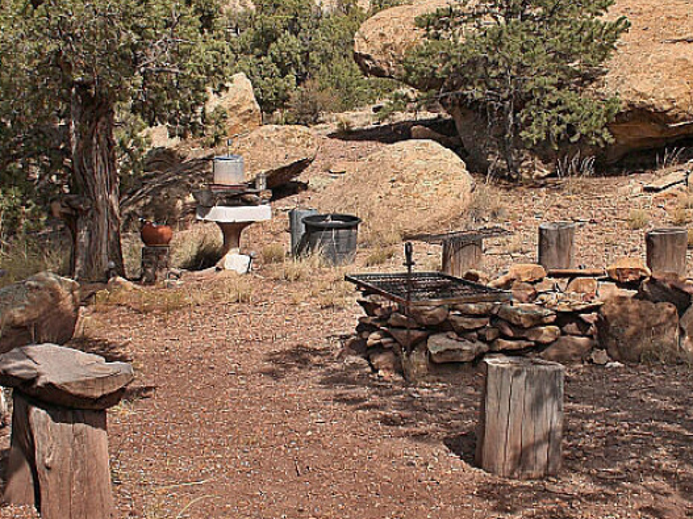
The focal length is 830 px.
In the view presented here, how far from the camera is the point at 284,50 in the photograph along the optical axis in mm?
20602

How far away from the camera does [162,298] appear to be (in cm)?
852

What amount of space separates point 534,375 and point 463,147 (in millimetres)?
12611

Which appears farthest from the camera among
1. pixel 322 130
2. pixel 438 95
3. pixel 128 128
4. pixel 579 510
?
pixel 322 130

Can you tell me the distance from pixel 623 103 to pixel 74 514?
12007mm

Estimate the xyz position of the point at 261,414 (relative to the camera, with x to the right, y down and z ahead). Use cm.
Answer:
(-52, 94, 515)

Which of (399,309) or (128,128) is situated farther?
(128,128)

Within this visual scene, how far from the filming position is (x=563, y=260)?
26.8 feet

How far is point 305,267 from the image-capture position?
9.67 meters

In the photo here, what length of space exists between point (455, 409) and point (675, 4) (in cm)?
1257

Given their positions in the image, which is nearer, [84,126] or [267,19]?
[84,126]

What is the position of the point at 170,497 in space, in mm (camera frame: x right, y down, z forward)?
(-795, 1080, 3877)

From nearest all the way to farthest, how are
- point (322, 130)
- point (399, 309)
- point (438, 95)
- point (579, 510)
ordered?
point (579, 510)
point (399, 309)
point (438, 95)
point (322, 130)

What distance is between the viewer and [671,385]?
17.8ft

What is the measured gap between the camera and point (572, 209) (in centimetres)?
1239

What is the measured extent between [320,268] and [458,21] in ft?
22.3

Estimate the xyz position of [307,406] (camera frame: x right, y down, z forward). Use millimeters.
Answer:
(-242, 921, 5275)

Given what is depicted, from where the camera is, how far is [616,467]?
4148mm

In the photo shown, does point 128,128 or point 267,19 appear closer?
point 128,128

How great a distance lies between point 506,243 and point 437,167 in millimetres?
2156

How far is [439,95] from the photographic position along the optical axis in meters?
14.4

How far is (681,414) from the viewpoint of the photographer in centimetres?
486

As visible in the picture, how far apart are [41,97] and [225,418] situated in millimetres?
4667
